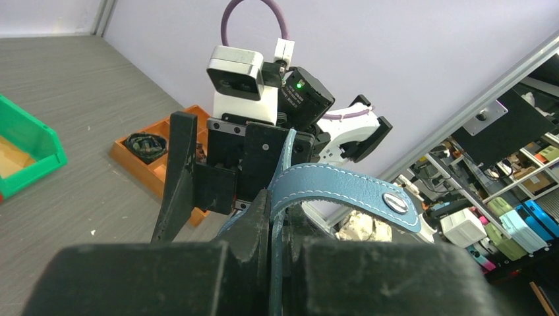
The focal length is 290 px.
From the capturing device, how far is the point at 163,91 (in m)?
0.947

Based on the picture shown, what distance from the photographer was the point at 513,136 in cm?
83.8

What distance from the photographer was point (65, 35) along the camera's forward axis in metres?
0.831

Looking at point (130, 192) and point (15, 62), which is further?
point (15, 62)

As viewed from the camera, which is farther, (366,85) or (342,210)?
(342,210)

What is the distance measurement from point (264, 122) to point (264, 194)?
139 mm

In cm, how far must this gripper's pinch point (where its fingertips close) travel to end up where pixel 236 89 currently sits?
12.4

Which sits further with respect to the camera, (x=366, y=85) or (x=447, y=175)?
(x=447, y=175)

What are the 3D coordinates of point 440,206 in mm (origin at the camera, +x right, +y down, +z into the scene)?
(786, 228, 1384)

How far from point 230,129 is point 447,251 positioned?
23.7 cm

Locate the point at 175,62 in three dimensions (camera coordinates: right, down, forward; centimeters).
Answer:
(-34.0, -31.7, 92.6)

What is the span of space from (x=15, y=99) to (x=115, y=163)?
9.27 inches

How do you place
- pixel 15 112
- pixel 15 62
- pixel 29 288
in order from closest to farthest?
1. pixel 29 288
2. pixel 15 112
3. pixel 15 62

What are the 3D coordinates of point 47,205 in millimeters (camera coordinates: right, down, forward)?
(-411, 80, 499)

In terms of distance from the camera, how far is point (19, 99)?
601mm

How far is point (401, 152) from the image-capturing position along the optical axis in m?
0.856

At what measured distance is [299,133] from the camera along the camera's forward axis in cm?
24.6

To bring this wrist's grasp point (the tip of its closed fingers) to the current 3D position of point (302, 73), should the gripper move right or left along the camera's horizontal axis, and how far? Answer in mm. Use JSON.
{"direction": "right", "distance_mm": 28}

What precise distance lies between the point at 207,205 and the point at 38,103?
1.958 feet

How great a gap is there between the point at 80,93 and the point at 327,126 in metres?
0.652

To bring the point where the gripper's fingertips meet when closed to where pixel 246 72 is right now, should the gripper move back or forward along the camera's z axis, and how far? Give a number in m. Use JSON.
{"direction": "forward", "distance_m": 0.067}

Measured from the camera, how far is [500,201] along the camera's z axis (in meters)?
4.233

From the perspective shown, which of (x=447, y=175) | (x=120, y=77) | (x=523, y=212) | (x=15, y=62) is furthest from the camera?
(x=523, y=212)

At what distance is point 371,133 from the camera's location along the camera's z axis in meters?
0.553

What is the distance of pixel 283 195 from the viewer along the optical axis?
117 millimetres

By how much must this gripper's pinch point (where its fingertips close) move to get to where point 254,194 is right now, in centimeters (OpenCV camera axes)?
(-2.2, 1.5, 12.4)

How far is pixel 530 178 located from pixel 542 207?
0.454 meters
